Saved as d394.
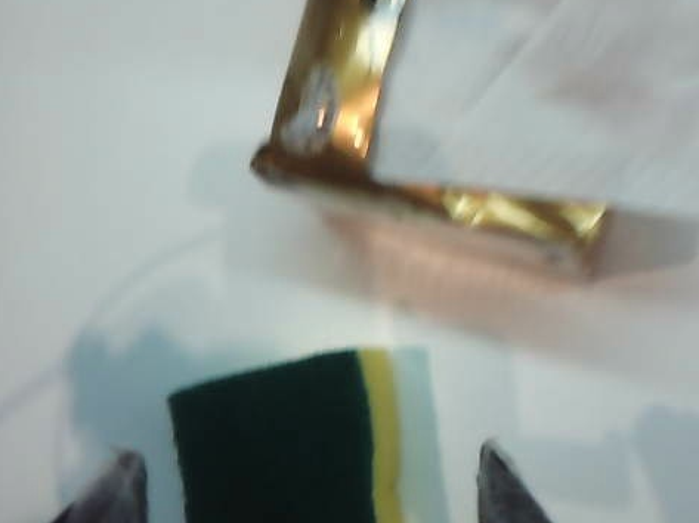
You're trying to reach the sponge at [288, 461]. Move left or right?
left
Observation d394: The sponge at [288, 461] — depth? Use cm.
20.4 centimeters
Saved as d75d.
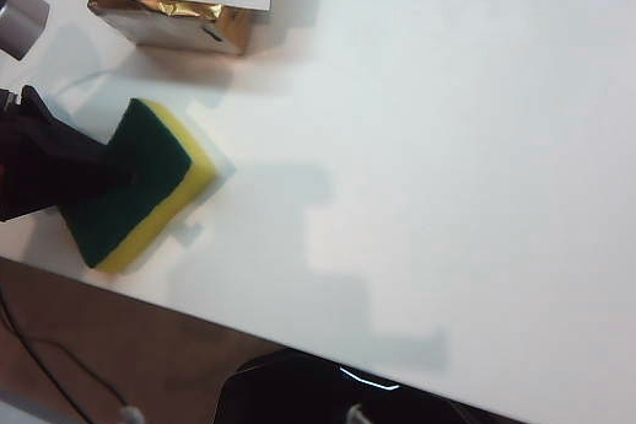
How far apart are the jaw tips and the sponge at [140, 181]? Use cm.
29.3 centimeters
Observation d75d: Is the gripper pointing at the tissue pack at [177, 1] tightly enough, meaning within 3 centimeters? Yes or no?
no
